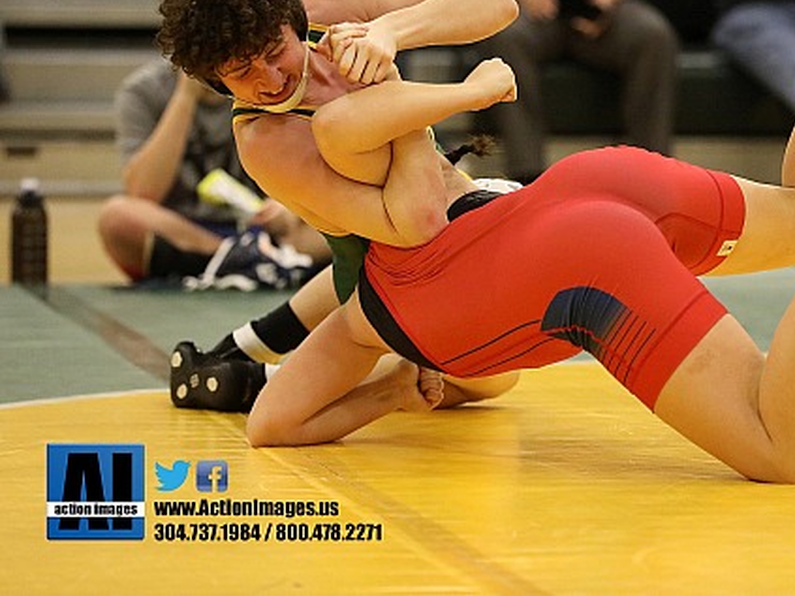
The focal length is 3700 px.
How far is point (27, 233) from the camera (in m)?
11.391
